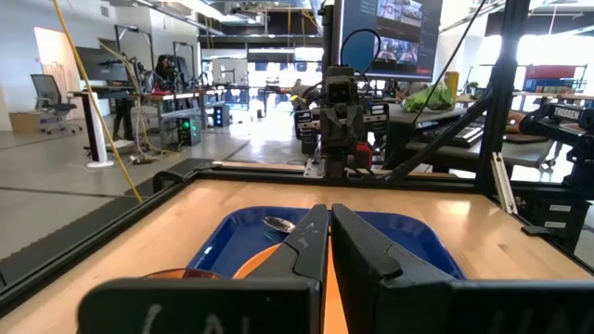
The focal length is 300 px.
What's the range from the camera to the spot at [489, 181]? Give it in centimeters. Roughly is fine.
71 centimetres
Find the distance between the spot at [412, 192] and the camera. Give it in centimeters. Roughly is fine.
73 centimetres
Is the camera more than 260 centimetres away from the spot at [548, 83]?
Yes
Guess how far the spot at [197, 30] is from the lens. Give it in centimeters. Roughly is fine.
565 centimetres
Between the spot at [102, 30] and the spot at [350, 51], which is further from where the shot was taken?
The spot at [102, 30]
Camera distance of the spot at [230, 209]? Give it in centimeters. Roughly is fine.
61 centimetres
